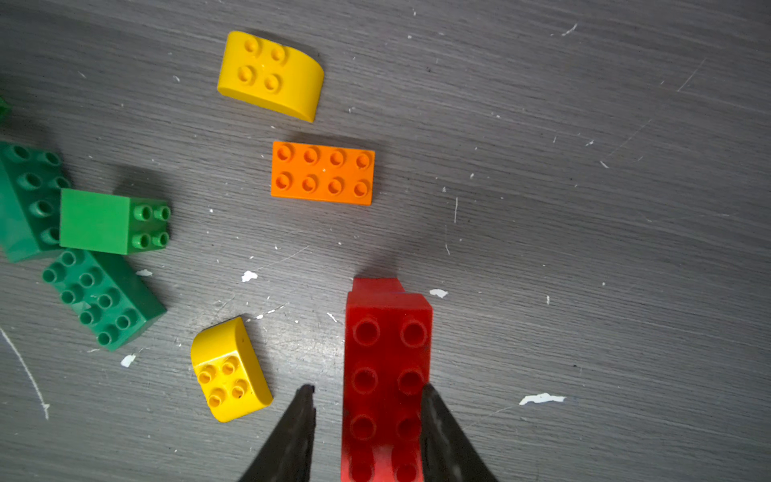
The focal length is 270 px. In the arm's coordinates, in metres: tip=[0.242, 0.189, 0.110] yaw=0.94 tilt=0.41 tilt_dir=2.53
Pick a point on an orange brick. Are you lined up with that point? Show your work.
Orange brick: at (323, 173)
Spot straight below the gripper: (373, 397)
Error right in the picture ≈ -0.032 m
Error up in the picture ≈ 0.086 m
Picture right, in the arm's axes = (cos(yaw), sin(yaw)) = (cos(0.94), sin(0.94)) = (0.590, 0.808)
Picture up, in the arm's axes = (-sin(yaw), cos(yaw)) = (-0.808, 0.590)
Move = error right * picture right + error up * picture up = -0.032 * (0.590, 0.808) + 0.086 * (-0.808, 0.590) = (-0.088, 0.025) m
New position = tip + move = (0.242, 0.189) + (-0.088, 0.025) = (0.154, 0.214) m
Length of the move = sqrt((-0.088)^2 + 0.025^2) = 0.091 m
Lined up (within 0.02 m)? 0.091 >= 0.02, so no
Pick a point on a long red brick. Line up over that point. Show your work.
Long red brick: at (388, 354)
Spot straight below the gripper: (373, 397)
Error right in the picture ≈ 0.005 m
Error up in the picture ≈ 0.016 m
Picture right, in the arm's axes = (cos(yaw), sin(yaw)) = (cos(0.94), sin(0.94)) = (0.590, 0.808)
Picture up, in the arm's axes = (-sin(yaw), cos(yaw)) = (-0.808, 0.590)
Move = error right * picture right + error up * picture up = 0.005 * (0.590, 0.808) + 0.016 * (-0.808, 0.590) = (-0.010, 0.013) m
New position = tip + move = (0.242, 0.189) + (-0.010, 0.013) = (0.232, 0.202) m
Length of the move = sqrt((-0.010)^2 + 0.013^2) = 0.016 m
Lined up already (within 0.02 m)? 0.016 < 0.02, so yes
